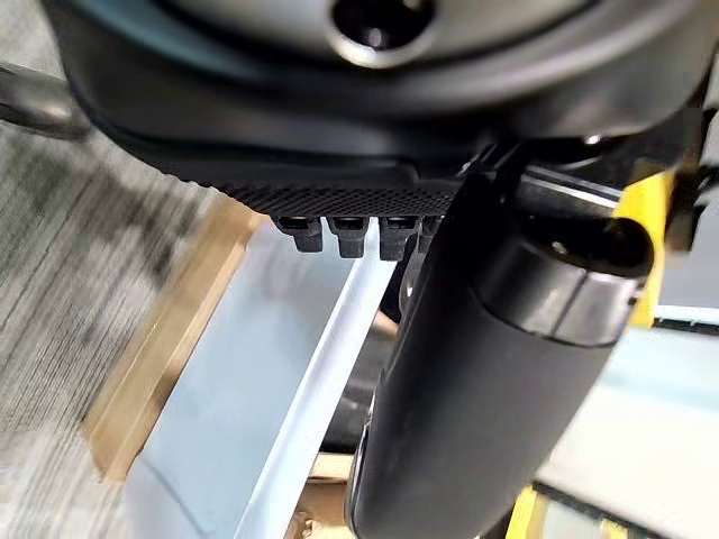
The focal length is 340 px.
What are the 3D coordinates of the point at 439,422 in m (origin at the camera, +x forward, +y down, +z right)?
(0.064, 0.026, 0.012)

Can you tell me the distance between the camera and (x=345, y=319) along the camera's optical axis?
25.7 centimetres

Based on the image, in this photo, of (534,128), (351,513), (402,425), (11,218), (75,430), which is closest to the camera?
(534,128)

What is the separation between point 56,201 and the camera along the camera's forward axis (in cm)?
46.6

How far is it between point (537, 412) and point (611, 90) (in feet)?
0.17

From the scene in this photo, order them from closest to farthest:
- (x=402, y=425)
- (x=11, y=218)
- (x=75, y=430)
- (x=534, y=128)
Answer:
(x=534, y=128)
(x=402, y=425)
(x=11, y=218)
(x=75, y=430)

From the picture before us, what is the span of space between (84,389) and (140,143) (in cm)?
64.1

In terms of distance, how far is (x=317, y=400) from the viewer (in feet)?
0.81

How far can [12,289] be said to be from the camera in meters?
0.44

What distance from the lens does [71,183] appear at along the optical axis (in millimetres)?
474

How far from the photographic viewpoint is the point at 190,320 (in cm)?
43.4

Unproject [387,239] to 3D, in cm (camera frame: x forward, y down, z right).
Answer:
(16.7, -2.2, 0.5)

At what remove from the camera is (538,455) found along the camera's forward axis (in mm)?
67

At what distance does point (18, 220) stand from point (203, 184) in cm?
57.9

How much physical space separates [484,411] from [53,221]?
628 mm

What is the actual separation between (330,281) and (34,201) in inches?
18.55

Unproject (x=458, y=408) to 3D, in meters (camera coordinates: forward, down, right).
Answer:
(0.062, 0.023, 0.015)

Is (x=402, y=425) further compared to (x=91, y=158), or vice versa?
(x=91, y=158)

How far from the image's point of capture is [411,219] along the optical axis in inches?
5.53

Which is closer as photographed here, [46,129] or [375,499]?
[375,499]

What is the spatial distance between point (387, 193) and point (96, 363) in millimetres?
633

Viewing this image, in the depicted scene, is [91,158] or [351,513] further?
[91,158]

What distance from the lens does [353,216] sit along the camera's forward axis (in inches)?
4.16
